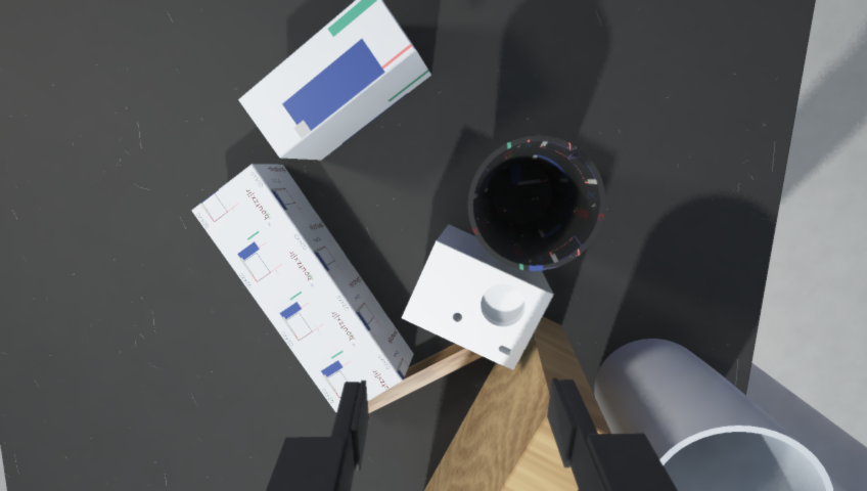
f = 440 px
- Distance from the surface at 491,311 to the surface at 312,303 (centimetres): 12.6
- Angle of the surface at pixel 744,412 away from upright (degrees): 0
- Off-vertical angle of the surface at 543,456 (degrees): 90
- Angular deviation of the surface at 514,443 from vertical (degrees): 0
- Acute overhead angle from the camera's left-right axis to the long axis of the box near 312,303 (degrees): 56
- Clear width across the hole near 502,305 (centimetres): 2.6
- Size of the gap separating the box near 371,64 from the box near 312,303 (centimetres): 2.7
